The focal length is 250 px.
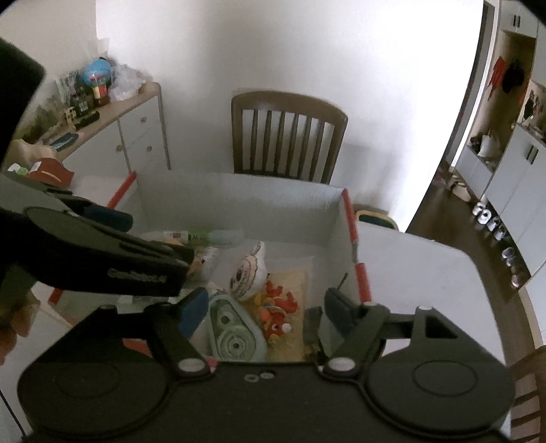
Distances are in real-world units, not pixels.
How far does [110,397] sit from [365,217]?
3.965ft

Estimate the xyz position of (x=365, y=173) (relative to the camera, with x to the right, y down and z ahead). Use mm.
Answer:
(432, -258, 1043)

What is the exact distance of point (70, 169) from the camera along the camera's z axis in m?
0.531

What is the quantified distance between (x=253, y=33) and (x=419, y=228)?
158.5cm

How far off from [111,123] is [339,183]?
0.962 m

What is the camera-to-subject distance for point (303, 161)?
1.008 m

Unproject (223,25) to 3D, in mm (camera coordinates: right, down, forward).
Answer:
(-162, -751, 683)

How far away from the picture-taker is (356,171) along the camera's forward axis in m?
1.047

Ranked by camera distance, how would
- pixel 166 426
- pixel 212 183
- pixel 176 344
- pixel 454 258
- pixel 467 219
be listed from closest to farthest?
pixel 166 426 → pixel 176 344 → pixel 212 183 → pixel 454 258 → pixel 467 219

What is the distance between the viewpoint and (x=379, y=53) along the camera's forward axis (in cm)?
67.4

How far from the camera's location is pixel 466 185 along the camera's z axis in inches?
75.45

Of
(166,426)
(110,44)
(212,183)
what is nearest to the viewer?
(166,426)

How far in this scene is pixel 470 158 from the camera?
6.102ft

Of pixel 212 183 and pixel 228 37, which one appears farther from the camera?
pixel 228 37

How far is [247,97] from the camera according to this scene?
860 mm

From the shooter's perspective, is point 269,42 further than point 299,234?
Yes

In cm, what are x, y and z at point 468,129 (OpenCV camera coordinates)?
(205.5, -104.6, 182.7)

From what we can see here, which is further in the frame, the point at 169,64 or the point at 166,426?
the point at 169,64

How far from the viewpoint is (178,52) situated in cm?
76.8

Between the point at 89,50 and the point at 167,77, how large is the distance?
1.405 ft

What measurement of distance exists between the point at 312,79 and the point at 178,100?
1.809 ft

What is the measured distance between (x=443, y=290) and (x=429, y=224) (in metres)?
1.614

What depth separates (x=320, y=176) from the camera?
1.011m
